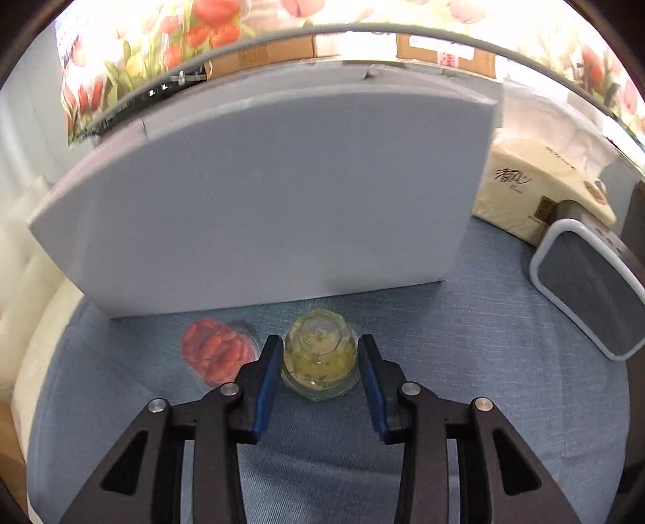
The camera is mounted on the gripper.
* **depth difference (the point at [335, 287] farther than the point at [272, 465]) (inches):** 2.1
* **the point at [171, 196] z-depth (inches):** 3.6
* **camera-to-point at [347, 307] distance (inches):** 6.0
